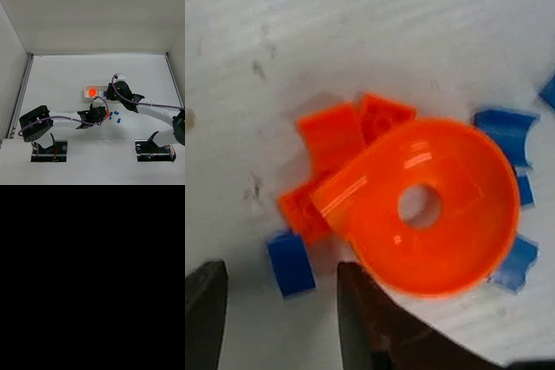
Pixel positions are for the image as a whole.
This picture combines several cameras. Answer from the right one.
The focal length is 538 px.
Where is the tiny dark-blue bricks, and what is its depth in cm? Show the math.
Location: (294, 266)
Edges: (280, 233), (300, 293)
Span in the image = √((300 - 280)² + (293 - 233)²) = 63 px
True span ≈ 1.7 cm
Depth = focal length · true span / span in the image = 538 · 1.7 / 63 = 14.5 cm
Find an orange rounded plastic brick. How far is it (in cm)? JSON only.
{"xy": [459, 232], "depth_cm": 14.8}
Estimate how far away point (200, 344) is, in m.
0.114
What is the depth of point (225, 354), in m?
0.156
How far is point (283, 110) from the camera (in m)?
0.152
